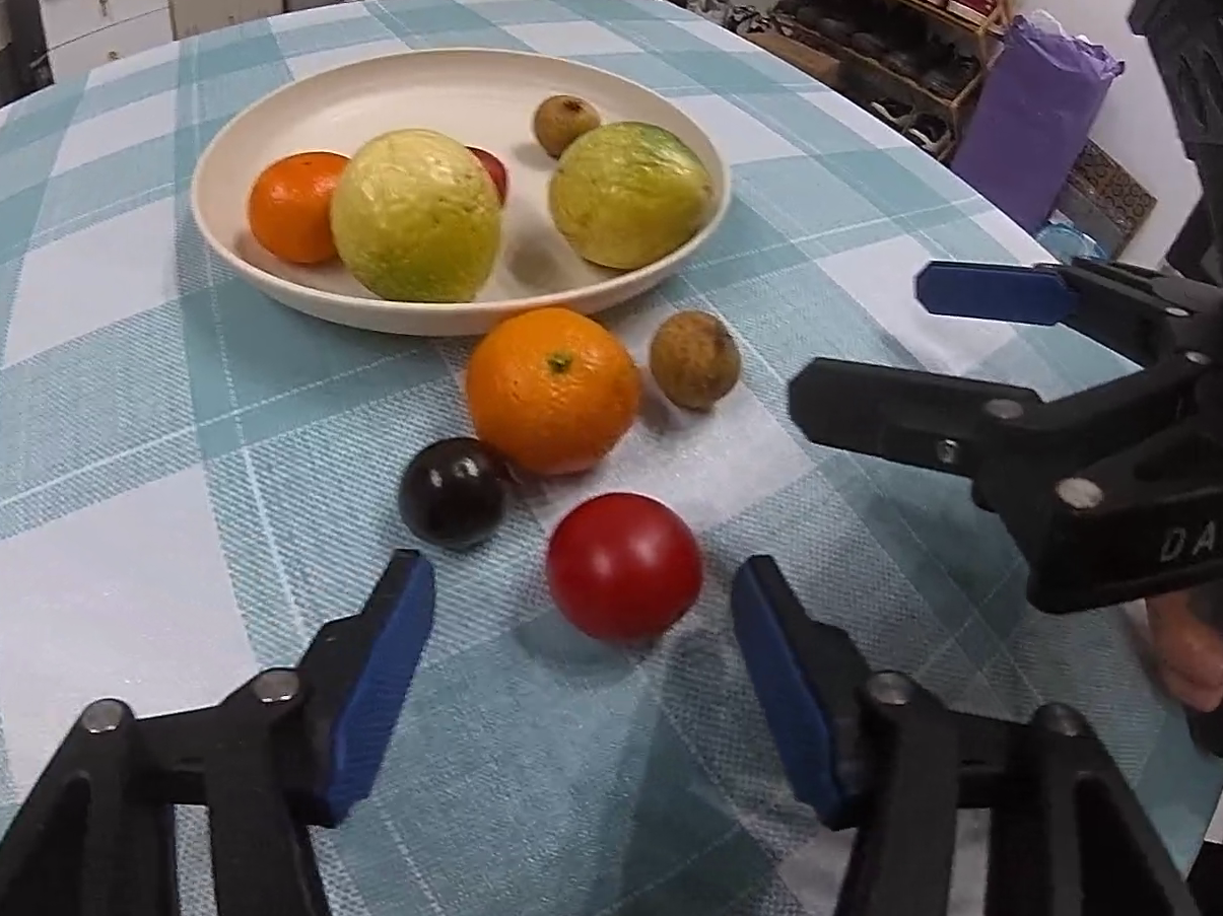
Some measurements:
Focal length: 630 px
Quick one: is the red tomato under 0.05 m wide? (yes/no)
Yes.
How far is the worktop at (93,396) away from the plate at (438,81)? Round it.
0.25 m.
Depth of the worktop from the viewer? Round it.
0.17 m.
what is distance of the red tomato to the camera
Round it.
0.13 m.
